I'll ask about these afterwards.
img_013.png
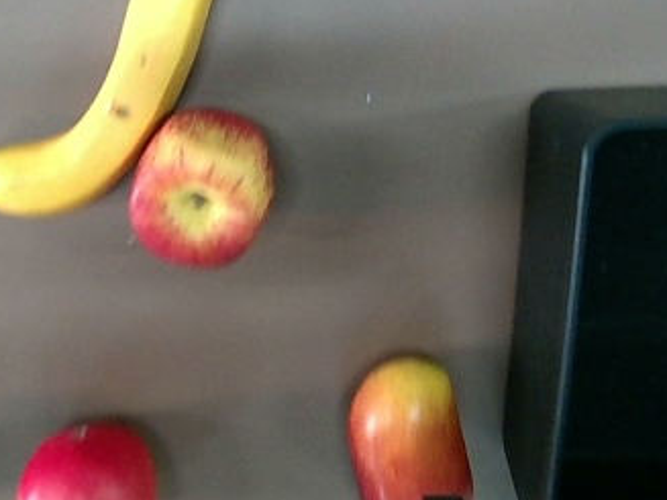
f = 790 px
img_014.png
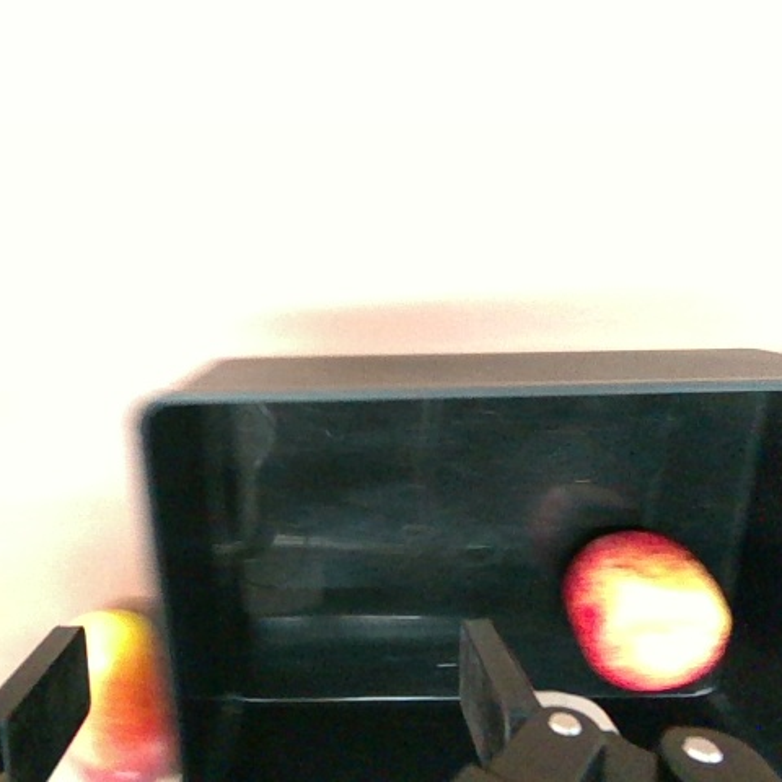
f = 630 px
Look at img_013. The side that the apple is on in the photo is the left.
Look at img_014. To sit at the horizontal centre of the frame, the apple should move left.
